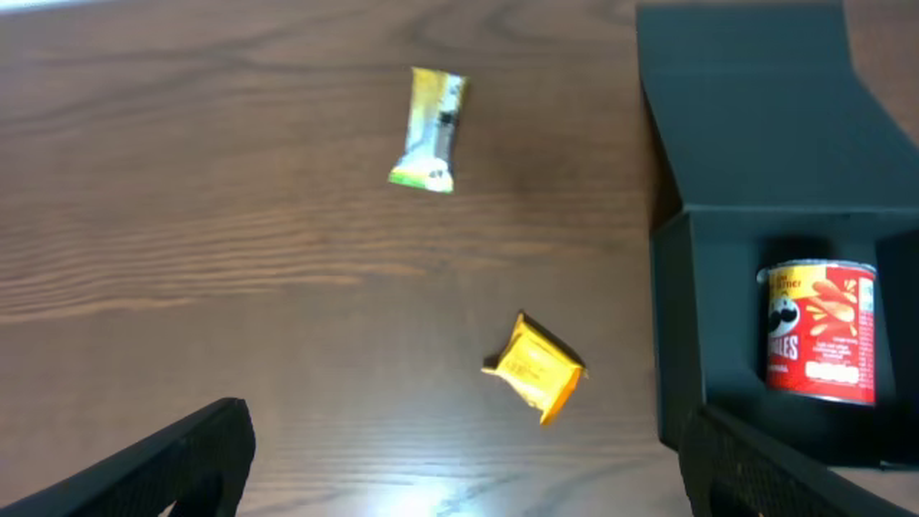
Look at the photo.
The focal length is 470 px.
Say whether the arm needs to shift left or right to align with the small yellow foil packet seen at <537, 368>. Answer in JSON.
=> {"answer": "right"}
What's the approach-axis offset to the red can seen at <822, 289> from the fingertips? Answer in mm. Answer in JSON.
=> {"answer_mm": 228}
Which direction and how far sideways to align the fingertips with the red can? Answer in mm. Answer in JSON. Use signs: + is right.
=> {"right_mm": 267}
